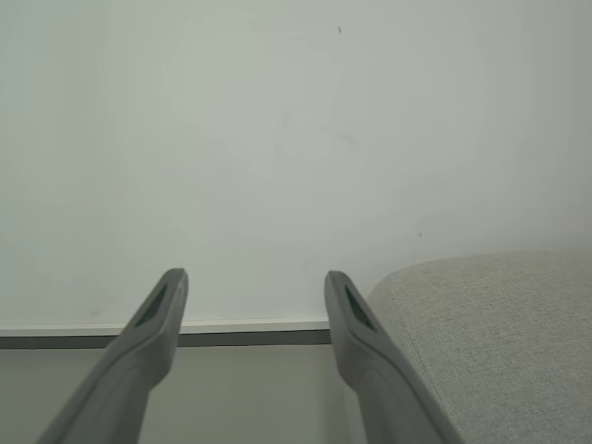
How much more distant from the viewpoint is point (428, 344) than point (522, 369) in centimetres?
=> 5.3 cm.
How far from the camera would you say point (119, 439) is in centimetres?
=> 5.9 cm.
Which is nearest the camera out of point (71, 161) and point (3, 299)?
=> Point (71, 161).
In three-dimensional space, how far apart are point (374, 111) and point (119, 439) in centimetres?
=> 58.2 cm.
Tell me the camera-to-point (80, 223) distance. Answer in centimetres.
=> 63.8 cm.
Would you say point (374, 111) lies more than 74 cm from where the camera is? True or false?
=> False.
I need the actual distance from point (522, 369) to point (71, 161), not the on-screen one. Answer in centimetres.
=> 69.2 cm.
